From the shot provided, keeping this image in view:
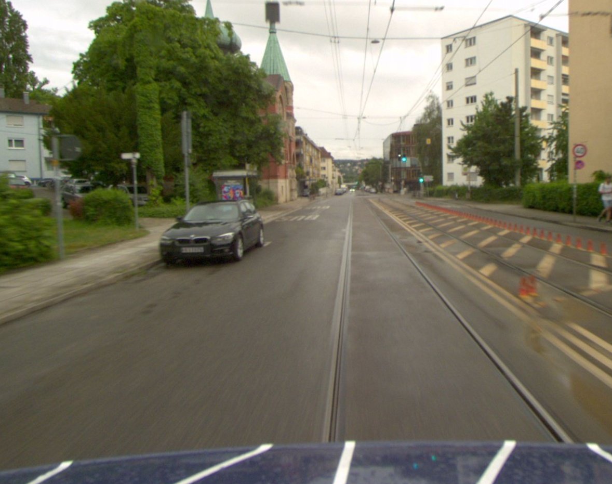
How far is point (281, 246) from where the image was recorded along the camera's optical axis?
14.6m

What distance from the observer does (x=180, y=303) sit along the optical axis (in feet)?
26.0

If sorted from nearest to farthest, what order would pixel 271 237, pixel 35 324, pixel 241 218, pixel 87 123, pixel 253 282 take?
pixel 35 324
pixel 253 282
pixel 241 218
pixel 271 237
pixel 87 123

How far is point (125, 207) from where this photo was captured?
2024cm

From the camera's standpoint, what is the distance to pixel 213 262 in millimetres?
10610

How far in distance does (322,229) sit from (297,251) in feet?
20.9

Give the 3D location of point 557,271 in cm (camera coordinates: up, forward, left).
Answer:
(-58, 890, -495)

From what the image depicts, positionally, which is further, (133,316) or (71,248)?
(71,248)

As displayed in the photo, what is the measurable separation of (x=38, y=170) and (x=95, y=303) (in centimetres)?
6439

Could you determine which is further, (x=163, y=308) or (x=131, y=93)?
(x=131, y=93)

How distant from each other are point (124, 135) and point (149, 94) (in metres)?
2.63

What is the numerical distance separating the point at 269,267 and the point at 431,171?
59.3 metres

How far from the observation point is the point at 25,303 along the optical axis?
26.4ft

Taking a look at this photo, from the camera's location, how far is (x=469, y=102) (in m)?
65.6

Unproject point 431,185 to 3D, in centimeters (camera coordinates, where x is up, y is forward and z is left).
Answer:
(845, 6879, -1900)

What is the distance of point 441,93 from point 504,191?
146 feet

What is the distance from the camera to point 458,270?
30.3ft

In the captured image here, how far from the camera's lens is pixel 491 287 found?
7683mm

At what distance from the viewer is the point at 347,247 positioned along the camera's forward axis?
13176 millimetres

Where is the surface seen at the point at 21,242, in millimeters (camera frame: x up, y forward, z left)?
(34, 10753, 5998)

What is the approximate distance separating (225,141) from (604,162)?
23.5m

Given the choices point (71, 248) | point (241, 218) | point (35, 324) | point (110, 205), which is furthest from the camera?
point (110, 205)

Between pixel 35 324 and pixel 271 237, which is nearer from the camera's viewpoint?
pixel 35 324
